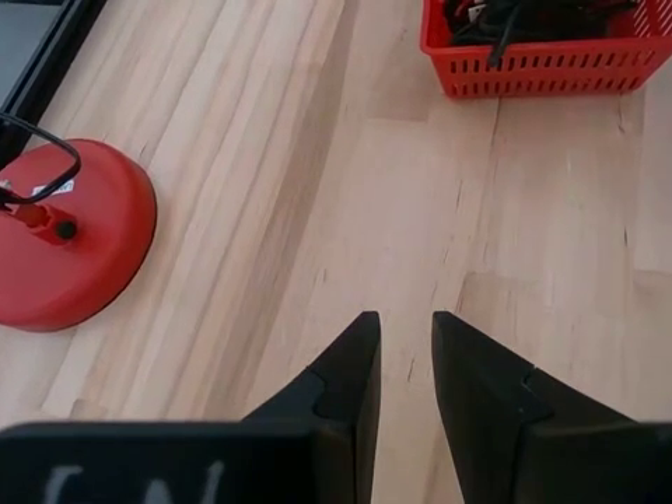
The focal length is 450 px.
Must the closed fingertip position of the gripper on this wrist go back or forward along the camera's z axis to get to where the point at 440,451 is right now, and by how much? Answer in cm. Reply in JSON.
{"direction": "forward", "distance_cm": 13.1}

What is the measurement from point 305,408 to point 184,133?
35.1 centimetres

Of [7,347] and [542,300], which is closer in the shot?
[542,300]

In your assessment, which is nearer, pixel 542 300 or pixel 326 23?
pixel 542 300

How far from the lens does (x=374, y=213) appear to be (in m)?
0.303

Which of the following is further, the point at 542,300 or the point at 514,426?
the point at 542,300

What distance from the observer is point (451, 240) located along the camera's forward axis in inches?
11.12

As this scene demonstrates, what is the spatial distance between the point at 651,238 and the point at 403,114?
0.180m

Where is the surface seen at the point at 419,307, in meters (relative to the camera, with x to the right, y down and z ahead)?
(0.051, 0.034, 0.272)

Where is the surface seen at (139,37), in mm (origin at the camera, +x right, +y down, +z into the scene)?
(-180, -198, 430)

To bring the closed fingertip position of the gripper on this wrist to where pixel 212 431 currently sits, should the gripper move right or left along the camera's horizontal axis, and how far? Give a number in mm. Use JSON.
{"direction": "left", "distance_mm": 27}

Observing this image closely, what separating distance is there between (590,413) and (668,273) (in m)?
0.241

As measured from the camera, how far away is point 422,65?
33.9 centimetres

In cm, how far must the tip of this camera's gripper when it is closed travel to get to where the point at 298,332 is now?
18.4

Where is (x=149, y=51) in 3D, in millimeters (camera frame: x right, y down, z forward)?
(-167, -181, 420)

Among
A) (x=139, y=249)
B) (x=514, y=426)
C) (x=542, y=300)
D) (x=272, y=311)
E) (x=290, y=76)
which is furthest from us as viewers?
(x=290, y=76)

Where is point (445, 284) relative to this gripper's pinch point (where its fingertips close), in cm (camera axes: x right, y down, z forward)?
(4.9, 0.0, 16.4)

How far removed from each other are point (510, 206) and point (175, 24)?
1.129 ft

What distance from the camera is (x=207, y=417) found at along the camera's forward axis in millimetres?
280

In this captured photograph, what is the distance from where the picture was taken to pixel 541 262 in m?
0.263

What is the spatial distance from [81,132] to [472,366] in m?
0.422

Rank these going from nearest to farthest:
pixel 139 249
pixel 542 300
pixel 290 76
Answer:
pixel 542 300, pixel 139 249, pixel 290 76

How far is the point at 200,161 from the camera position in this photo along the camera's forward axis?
35.6 cm

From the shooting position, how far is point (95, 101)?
41.1 cm

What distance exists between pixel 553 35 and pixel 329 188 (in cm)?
18.0

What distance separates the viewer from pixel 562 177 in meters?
0.279

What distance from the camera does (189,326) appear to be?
30.6cm
